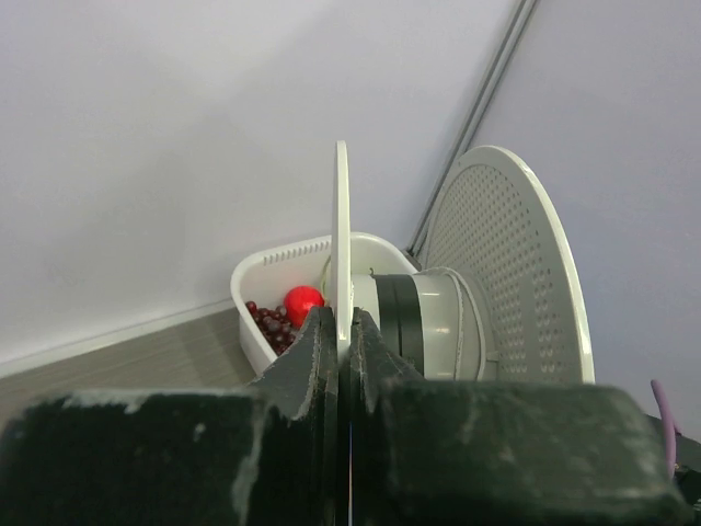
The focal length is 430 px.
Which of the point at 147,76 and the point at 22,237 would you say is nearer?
the point at 147,76

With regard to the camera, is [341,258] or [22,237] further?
[22,237]

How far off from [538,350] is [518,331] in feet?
0.041

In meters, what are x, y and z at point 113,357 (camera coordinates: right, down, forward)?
(-0.380, 0.148, 0.681)

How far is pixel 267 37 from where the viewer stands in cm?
55.6

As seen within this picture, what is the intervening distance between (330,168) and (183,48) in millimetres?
329

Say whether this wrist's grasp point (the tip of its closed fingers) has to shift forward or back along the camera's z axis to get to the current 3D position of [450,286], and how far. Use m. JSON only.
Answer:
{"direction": "forward", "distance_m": 0.030}

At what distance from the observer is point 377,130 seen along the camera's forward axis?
78.9 centimetres

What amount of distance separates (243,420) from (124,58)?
0.563m

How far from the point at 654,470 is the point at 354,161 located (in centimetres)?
80.4

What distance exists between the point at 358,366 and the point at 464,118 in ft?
2.988

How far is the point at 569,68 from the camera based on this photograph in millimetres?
752

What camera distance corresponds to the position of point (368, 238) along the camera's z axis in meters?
0.842

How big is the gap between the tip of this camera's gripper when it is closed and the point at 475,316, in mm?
55

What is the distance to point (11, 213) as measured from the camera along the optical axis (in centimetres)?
51.4

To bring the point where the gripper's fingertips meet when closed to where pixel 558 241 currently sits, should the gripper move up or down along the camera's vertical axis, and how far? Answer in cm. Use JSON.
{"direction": "up", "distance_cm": 2.5}

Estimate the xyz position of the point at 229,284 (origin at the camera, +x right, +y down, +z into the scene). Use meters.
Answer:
(-0.235, 0.037, 0.827)

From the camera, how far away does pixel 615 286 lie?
767 mm

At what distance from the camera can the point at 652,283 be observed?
2.359 feet

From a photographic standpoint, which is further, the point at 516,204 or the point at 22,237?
the point at 22,237

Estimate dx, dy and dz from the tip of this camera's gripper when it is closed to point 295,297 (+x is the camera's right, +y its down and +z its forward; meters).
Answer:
(-0.099, 0.040, 0.635)

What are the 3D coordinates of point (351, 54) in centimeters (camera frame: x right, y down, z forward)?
(-0.1, -31.8, 64.6)

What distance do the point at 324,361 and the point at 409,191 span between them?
0.907 meters

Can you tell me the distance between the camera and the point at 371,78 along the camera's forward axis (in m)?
0.701

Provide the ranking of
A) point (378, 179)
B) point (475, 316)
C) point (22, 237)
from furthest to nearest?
point (378, 179) → point (22, 237) → point (475, 316)

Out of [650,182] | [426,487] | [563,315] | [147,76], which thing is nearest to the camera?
[426,487]

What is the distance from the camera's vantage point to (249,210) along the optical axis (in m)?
0.736
